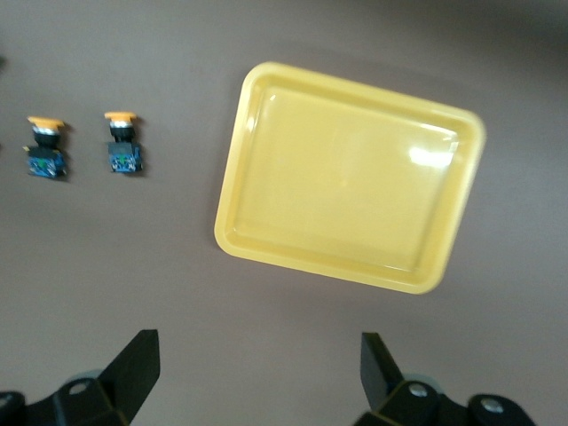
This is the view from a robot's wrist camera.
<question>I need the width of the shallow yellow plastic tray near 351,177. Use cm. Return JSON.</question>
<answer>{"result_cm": 33.9}</answer>
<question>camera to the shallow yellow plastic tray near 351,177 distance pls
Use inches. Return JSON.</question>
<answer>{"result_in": 19.5}</answer>
